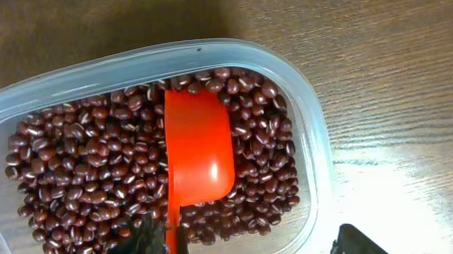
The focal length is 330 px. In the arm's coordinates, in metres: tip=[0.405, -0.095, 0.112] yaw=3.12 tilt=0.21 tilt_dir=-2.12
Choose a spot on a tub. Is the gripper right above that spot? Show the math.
Tub: at (311, 130)
Spot straight below the gripper: (238, 155)
Error right in the picture: about 0.029 m
Error up in the picture: about 0.020 m
Picture right, in the arm's axes = (cos(yaw), sin(yaw)) = (cos(3.12), sin(3.12)) = (-1.000, 0.022)
Picture up, in the arm's axes = (-sin(yaw), cos(yaw)) = (-0.022, -1.000)
Move = error right * picture right + error up * picture up = 0.029 * (-1.000, 0.022) + 0.020 * (-0.022, -1.000) = (-0.029, -0.019) m
Target = tip + move = (0.405, -0.095) + (-0.029, -0.019) = (0.376, -0.114) m
Length of the move = sqrt((-0.029)^2 + (-0.019)^2) = 0.035 m
Lined up (within 0.02 m)? 0.035 >= 0.02, so no
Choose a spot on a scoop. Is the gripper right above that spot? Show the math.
Scoop: at (198, 144)
Spot straight below the gripper: (238, 155)
Error right in the picture: about -0.018 m
Error up in the picture: about 0.011 m
Picture right, in the arm's axes = (cos(yaw), sin(yaw)) = (cos(3.12), sin(3.12)) = (-1.000, 0.022)
Picture up, in the arm's axes = (-sin(yaw), cos(yaw)) = (-0.022, -1.000)
Move = error right * picture right + error up * picture up = -0.018 * (-1.000, 0.022) + 0.011 * (-0.022, -1.000) = (0.018, -0.011) m
Target = tip + move = (0.405, -0.095) + (0.018, -0.011) = (0.423, -0.106) m
Length of the move = sqrt(0.018^2 + (-0.011)^2) = 0.021 m
Lined up (within 0.02 m)? 0.021 >= 0.02, so no
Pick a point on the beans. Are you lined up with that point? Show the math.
Beans: at (75, 170)
Spot straight below the gripper: (238, 155)
Error right in the picture: about -0.078 m
Error up in the picture: about -0.005 m
Picture right, in the arm's axes = (cos(yaw), sin(yaw)) = (cos(3.12), sin(3.12)) = (-1.000, 0.022)
Picture up, in the arm's axes = (-sin(yaw), cos(yaw)) = (-0.022, -1.000)
Move = error right * picture right + error up * picture up = -0.078 * (-1.000, 0.022) + (-0.005) * (-0.022, -1.000) = (0.078, 0.003) m
Target = tip + move = (0.405, -0.095) + (0.078, 0.003) = (0.483, -0.092) m
Length of the move = sqrt(0.078^2 + 0.003^2) = 0.078 m
Lined up (within 0.02 m)? 0.078 >= 0.02, so no
